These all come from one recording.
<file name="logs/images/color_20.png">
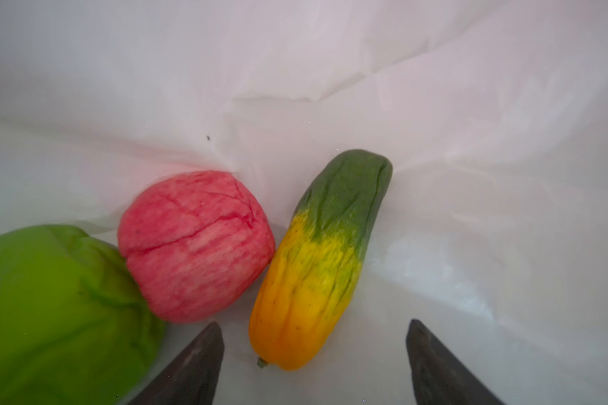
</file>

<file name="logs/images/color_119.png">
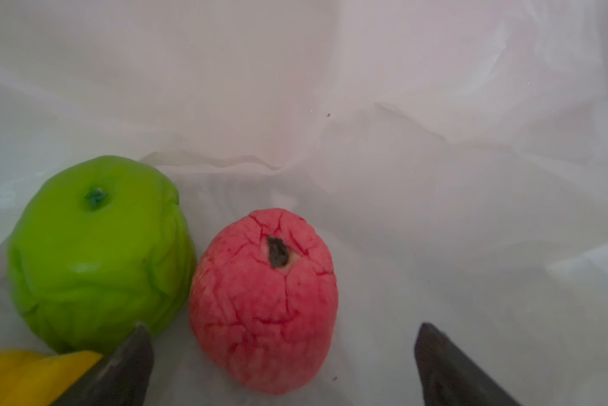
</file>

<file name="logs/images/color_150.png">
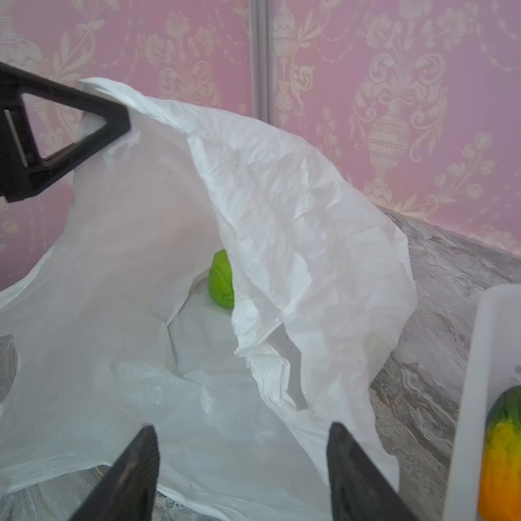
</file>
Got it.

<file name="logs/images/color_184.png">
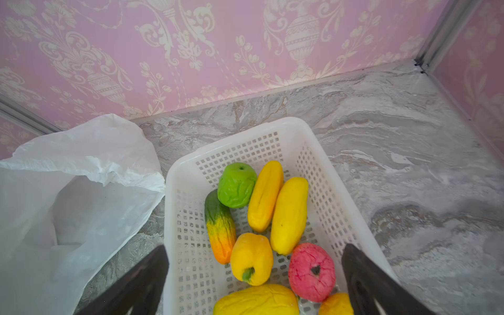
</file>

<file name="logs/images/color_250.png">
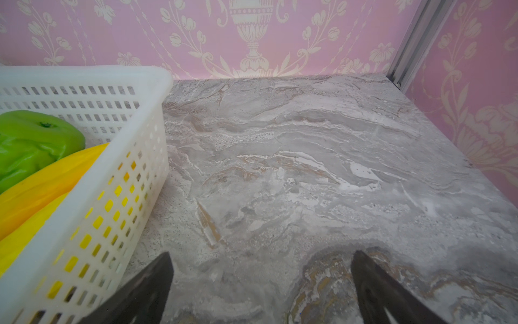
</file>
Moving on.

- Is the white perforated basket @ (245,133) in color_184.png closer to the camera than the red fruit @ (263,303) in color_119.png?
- No.
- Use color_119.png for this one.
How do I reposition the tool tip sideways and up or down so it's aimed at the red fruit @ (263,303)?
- Left 0.005 metres; up 0.002 metres.
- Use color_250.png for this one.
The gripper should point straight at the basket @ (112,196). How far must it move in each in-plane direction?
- Left 0.096 metres; up 0.013 metres.
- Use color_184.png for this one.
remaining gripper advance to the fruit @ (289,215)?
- 0.151 metres.
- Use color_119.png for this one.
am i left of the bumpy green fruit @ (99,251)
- No.
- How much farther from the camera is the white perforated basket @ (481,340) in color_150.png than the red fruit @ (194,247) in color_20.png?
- 0.140 metres.
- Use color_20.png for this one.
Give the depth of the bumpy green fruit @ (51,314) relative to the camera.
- 0.083 metres.
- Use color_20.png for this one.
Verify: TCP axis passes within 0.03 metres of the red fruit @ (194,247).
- No.
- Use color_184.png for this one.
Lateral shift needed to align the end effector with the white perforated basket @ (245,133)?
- Left 0.010 metres.
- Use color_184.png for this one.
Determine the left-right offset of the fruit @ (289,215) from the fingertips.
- Right 0.061 metres.
